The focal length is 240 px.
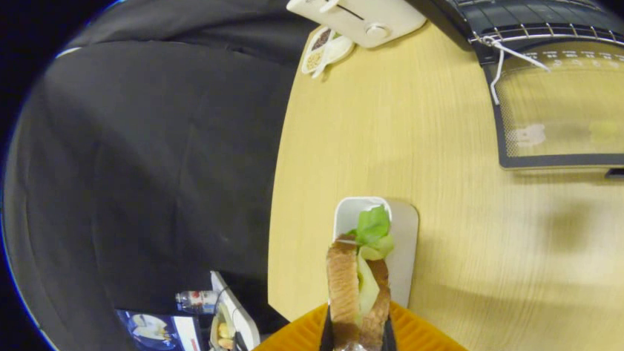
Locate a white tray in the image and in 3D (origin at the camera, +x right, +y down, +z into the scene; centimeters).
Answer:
(402, 237), at (7.8, 6.1, 19.3)

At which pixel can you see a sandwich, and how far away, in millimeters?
(358, 289), 105 millimeters

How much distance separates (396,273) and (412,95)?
23.2cm

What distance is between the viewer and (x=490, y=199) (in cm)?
15.9

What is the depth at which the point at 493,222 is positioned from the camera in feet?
0.496

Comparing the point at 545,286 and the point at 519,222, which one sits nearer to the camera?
the point at 545,286

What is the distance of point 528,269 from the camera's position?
11.1 centimetres

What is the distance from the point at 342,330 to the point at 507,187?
0.566ft

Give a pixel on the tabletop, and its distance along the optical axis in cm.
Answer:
(441, 163), 21.2 cm

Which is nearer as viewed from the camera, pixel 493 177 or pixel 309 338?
pixel 309 338

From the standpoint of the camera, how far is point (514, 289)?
0.376 ft

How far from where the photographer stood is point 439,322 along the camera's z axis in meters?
0.157

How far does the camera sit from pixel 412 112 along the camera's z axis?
0.845 ft

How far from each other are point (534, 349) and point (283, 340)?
189 millimetres

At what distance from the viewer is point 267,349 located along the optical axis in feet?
0.257

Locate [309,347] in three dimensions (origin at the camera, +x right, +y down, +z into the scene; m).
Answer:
(-0.005, 0.083, 0.080)

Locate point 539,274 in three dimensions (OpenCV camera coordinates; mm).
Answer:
(161, 74, 102)

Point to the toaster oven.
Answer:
(507,0)

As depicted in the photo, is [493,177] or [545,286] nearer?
[545,286]

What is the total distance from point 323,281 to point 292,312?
136 millimetres

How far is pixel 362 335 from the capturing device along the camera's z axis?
9.4 centimetres
